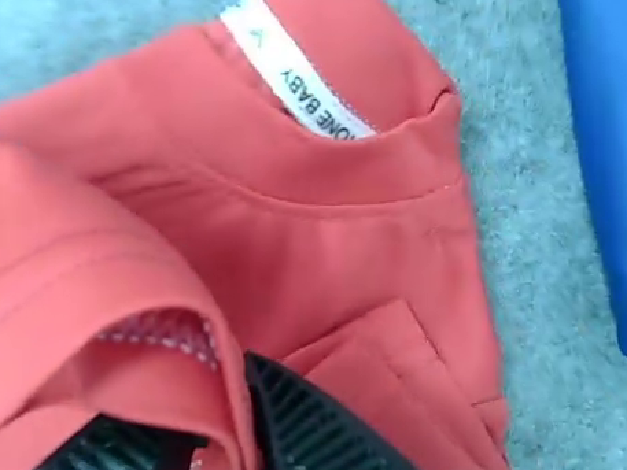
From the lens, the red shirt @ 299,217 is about 156 mm away.
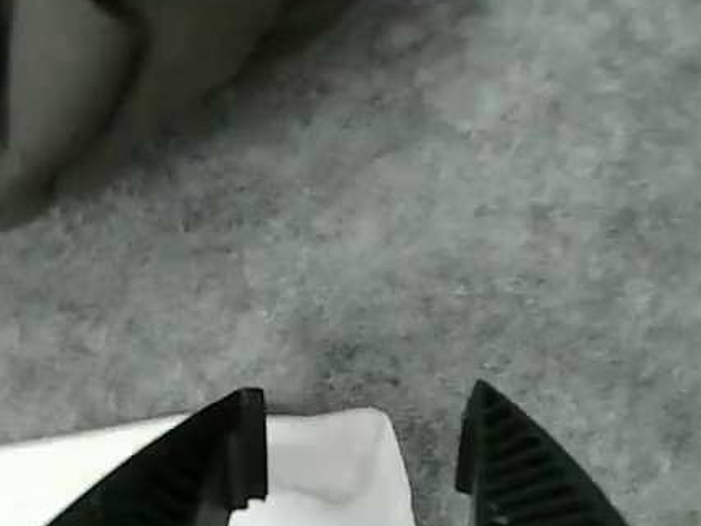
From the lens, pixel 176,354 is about 143 mm away.
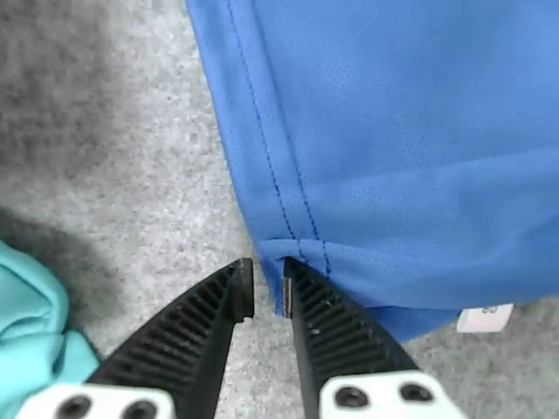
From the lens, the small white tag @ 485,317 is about 128 mm away.
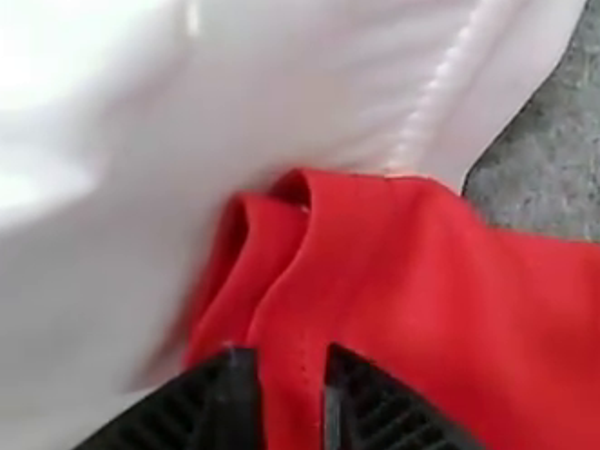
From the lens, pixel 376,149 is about 142 mm away.
